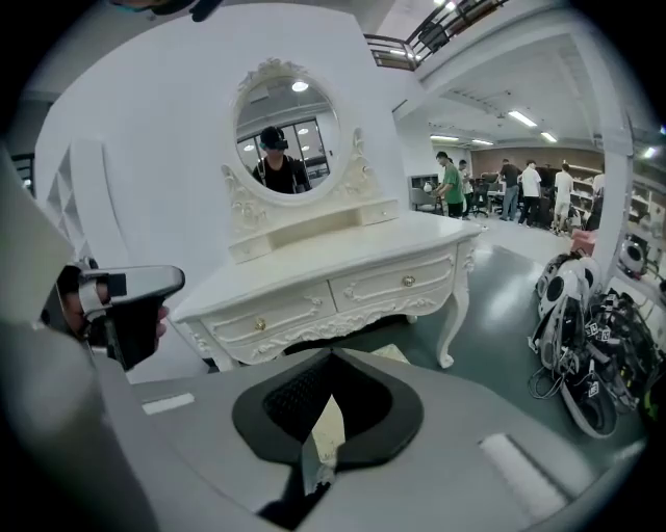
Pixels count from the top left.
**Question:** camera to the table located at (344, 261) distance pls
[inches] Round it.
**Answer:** 14 inches.

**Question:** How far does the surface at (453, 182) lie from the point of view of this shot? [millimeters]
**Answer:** 2083 millimeters.

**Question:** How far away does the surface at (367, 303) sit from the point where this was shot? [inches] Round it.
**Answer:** 17 inches.

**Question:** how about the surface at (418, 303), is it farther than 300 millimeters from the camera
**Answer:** Yes.

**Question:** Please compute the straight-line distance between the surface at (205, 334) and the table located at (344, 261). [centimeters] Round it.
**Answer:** 47 centimeters.

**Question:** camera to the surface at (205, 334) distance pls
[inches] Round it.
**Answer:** 15 inches.

